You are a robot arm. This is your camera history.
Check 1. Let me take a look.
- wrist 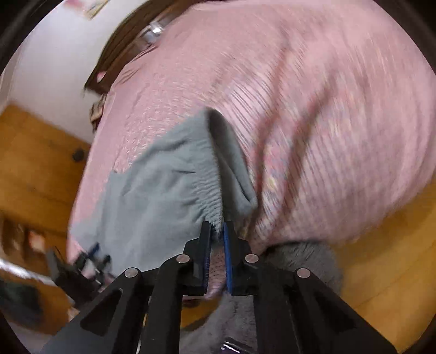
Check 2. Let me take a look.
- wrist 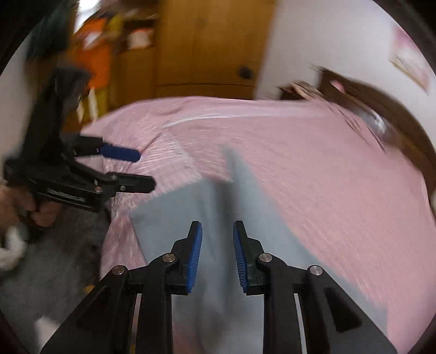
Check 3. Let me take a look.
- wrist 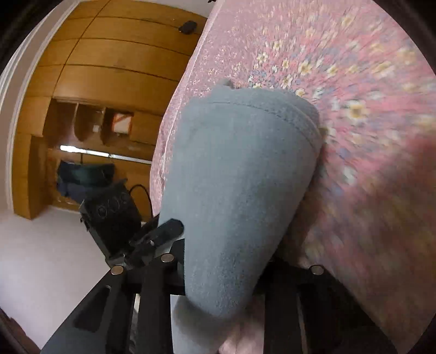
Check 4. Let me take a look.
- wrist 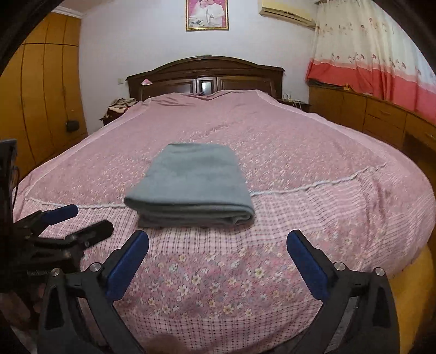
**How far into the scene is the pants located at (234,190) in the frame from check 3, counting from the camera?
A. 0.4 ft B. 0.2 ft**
B. 0.2 ft

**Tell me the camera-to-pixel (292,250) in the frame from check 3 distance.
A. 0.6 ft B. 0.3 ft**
B. 0.3 ft

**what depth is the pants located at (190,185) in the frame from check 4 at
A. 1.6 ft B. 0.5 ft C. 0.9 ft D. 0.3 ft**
C. 0.9 ft

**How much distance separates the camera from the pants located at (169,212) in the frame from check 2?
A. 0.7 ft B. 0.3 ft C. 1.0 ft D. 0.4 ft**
C. 1.0 ft

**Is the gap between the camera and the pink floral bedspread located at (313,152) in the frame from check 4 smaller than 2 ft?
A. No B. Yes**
B. Yes

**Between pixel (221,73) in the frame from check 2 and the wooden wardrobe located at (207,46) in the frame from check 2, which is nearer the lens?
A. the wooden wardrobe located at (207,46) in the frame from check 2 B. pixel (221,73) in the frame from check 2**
A. the wooden wardrobe located at (207,46) in the frame from check 2

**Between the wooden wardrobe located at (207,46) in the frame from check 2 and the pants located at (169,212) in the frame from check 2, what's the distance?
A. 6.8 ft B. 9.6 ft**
A. 6.8 ft

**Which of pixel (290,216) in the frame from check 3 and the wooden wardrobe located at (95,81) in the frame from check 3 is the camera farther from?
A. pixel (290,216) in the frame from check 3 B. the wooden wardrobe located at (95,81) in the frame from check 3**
B. the wooden wardrobe located at (95,81) in the frame from check 3

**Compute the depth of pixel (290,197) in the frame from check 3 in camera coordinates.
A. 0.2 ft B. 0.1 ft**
A. 0.2 ft

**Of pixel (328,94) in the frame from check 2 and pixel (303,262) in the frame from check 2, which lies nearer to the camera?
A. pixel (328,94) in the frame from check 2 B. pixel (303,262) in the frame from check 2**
B. pixel (303,262) in the frame from check 2

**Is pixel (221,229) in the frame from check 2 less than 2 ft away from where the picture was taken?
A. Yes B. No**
A. Yes

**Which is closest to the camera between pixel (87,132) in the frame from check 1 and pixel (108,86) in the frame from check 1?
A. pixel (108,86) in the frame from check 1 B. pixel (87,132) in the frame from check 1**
A. pixel (108,86) in the frame from check 1

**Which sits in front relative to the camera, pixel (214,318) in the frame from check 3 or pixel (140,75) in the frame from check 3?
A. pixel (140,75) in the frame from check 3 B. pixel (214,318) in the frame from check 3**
B. pixel (214,318) in the frame from check 3

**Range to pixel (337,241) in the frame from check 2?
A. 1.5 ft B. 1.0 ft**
B. 1.0 ft

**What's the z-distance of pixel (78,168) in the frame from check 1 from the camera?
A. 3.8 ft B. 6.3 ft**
B. 6.3 ft

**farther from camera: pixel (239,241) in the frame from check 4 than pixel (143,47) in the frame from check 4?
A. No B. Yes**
A. No

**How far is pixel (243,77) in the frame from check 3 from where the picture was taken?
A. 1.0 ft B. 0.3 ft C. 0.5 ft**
C. 0.5 ft

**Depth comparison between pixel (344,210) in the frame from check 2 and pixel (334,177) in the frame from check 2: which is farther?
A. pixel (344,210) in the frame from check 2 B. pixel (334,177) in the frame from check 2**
B. pixel (334,177) in the frame from check 2

